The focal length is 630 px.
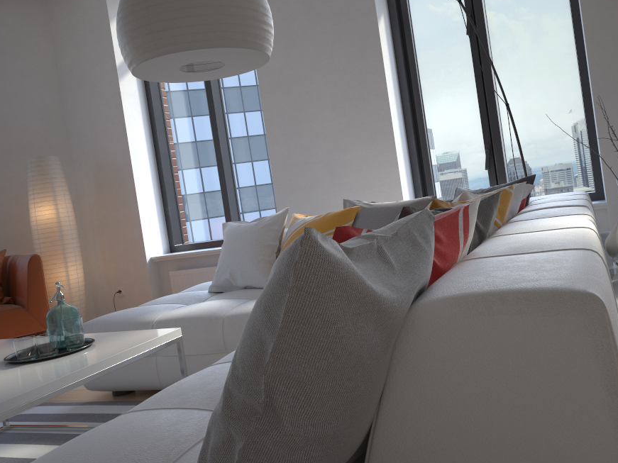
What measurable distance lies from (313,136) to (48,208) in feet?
7.27

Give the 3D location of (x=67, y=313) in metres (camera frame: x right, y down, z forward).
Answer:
(-0.95, 0.32, 2.51)

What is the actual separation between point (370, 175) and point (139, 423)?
10.7 feet

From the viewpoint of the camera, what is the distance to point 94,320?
11.0 ft

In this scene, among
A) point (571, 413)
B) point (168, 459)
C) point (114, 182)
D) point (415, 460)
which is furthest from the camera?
point (114, 182)

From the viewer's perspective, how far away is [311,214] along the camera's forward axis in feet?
15.5

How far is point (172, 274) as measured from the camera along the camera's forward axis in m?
5.35

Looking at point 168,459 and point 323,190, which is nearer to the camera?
point 168,459

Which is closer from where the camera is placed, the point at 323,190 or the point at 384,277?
the point at 384,277

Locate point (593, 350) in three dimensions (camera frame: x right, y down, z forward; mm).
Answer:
(363, 152, 800)

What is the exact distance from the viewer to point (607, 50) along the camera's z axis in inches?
150

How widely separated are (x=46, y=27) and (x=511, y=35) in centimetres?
394

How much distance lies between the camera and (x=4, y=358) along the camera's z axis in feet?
7.96

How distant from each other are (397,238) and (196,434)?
0.67m

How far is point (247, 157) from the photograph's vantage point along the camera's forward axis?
17.8 ft

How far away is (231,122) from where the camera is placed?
5.46 m

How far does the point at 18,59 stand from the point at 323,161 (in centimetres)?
291

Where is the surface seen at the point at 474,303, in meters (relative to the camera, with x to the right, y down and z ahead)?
(0.23, 0.10, 0.86)

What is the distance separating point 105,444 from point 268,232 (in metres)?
2.35

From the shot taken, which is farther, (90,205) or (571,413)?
(90,205)

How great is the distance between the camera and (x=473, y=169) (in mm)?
4677

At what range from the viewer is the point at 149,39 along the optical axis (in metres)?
2.20

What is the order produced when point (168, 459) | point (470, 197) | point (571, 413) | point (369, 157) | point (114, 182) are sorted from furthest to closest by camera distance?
point (114, 182)
point (369, 157)
point (470, 197)
point (168, 459)
point (571, 413)
